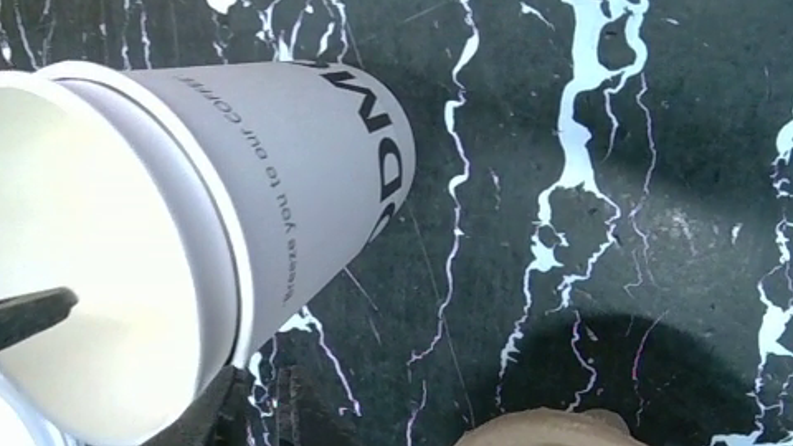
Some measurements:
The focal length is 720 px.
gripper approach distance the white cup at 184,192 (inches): 0.9
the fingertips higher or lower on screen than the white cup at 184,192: lower
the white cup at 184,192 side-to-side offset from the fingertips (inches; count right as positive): -0.5
